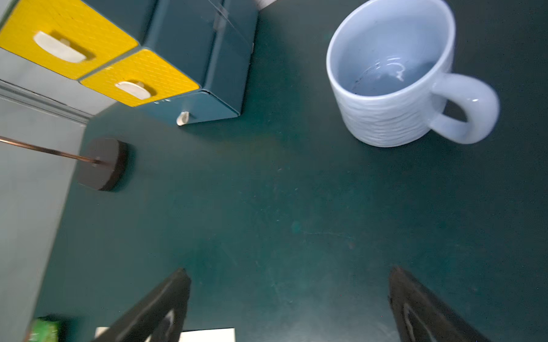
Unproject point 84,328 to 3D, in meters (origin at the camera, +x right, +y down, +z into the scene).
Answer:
(-0.363, 0.282, 0.421)

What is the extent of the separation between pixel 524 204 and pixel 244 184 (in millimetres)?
286

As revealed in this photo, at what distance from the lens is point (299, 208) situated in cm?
25.2

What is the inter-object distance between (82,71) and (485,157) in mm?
471

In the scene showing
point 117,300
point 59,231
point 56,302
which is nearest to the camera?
point 117,300

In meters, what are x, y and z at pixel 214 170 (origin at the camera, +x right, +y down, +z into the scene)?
(-0.098, -0.001, 0.348)

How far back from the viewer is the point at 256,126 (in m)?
0.324

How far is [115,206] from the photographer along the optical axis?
48.8 centimetres

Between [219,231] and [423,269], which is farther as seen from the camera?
[219,231]

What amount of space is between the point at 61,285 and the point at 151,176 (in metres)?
0.349

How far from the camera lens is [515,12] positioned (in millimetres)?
184

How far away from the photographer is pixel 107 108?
0.681m

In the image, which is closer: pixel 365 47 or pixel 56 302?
pixel 365 47

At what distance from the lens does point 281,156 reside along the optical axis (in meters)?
0.285

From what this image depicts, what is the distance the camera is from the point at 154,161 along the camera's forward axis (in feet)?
1.492

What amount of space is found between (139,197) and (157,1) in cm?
34.9

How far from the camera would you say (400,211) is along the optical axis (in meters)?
0.197

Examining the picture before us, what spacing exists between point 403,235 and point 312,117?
0.166 meters

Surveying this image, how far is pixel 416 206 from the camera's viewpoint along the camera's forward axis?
0.190 metres

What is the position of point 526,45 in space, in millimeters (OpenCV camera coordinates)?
(232, -108, 174)

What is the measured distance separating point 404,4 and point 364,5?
0.105 ft

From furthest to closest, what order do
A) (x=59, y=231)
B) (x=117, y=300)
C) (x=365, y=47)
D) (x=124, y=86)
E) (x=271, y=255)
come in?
(x=59, y=231), (x=117, y=300), (x=124, y=86), (x=271, y=255), (x=365, y=47)
